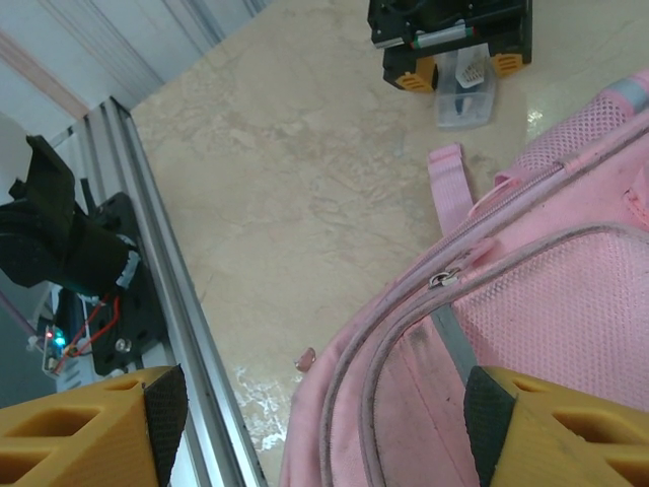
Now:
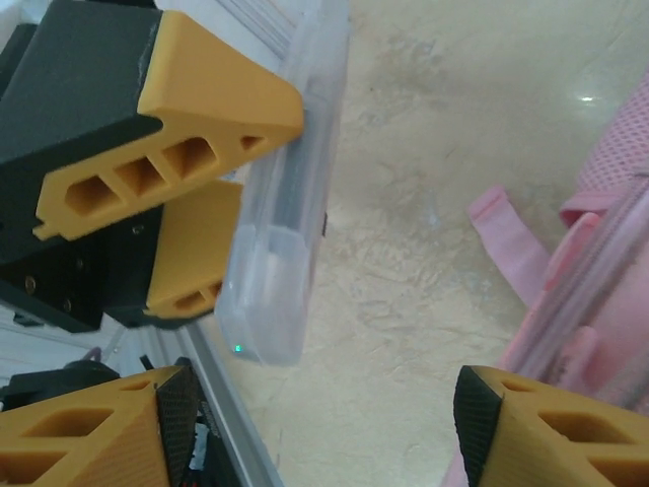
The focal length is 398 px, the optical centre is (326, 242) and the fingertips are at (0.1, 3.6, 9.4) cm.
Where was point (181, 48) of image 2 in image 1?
out of view
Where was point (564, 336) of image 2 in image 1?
[462, 248]
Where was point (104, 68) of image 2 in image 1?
out of view
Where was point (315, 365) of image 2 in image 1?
[259, 233]
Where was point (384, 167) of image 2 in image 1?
[373, 95]
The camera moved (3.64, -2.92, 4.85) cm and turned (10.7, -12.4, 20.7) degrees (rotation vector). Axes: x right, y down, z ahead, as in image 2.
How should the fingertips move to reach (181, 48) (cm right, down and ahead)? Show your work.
In image 1: out of view, so can't triangulate
Estimated depth ≈ 7.7 cm
Right of the camera = (x - centre x) * depth / focal length = (181 - 326) * 7.7 / 398 = -2.8 cm
Down from the camera = (y - centre y) * depth / focal length = (48 - 242) * 7.7 / 398 = -3.8 cm
Offset = (right, down, depth) - fingertips = (-2.8, -3.8, 7.7) - (0.1, 3.6, 9.4) = (-2.9, -7.4, -1.7) cm
Between the fingers? no
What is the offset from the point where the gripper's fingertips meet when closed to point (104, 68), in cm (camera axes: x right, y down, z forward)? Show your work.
In image 1: out of view, so can't triangulate
Estimated depth ≈ 7.4 cm
Right of the camera = (x - centre x) * depth / focal length = (104 - 326) * 7.4 / 398 = -4.1 cm
Down from the camera = (y - centre y) * depth / focal length = (68 - 242) * 7.4 / 398 = -3.2 cm
Offset = (right, down, depth) - fingertips = (-4.1, -3.2, 7.4) - (0.1, 3.6, 9.4) = (-4.2, -6.8, -2.0) cm
Between the fingers? no
